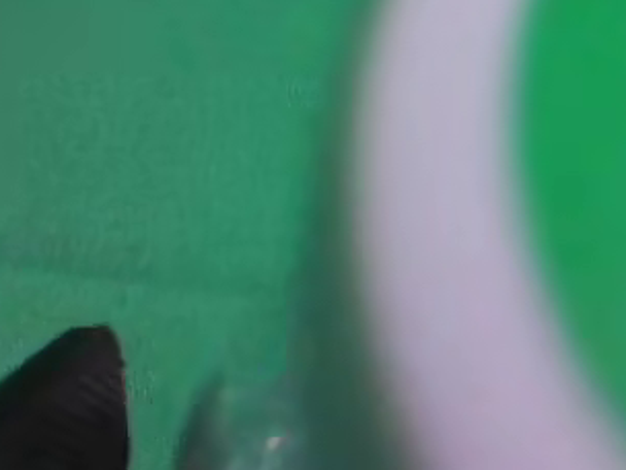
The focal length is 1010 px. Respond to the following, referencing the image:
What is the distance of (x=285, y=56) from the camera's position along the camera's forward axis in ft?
0.801

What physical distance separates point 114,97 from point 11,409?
5.99 inches

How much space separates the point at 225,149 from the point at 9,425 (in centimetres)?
14.3

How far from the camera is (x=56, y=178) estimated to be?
0.768ft

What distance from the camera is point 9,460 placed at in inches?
3.60

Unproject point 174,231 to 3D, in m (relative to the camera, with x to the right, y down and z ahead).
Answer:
(-0.030, -0.001, 0.227)

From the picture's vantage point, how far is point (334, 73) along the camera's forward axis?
0.792 ft

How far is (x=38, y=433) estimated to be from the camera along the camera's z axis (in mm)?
96

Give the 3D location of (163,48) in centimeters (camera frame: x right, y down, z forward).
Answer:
(-3.6, -4.5, 24.7)

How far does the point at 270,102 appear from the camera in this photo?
0.784 ft

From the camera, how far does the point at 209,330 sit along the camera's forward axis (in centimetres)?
21.7

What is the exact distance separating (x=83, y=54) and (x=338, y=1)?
2.47 inches

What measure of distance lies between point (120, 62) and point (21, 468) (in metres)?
0.168

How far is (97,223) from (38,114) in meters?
0.033

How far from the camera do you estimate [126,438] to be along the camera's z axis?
0.348 ft

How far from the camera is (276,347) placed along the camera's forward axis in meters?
0.214

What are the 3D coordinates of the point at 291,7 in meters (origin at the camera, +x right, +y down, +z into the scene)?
(-0.006, -0.057, 0.250)
